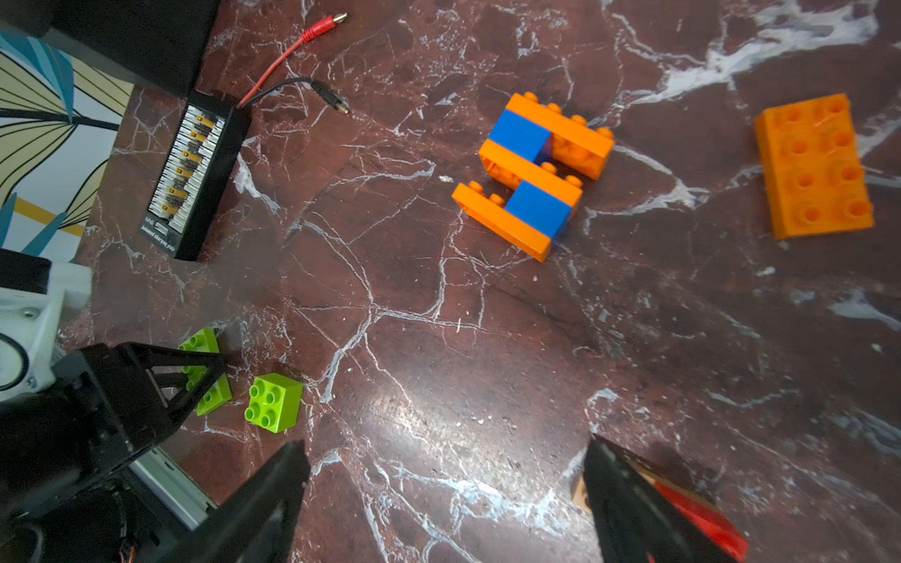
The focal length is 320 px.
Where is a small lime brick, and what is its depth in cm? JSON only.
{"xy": [272, 401], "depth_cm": 23.4}
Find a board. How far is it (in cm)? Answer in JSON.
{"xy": [195, 176], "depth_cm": 29.3}
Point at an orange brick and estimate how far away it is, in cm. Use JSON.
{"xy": [813, 165], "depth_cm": 15.6}
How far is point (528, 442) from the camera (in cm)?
19.6
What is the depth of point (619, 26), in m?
0.203
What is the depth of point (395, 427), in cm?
22.5
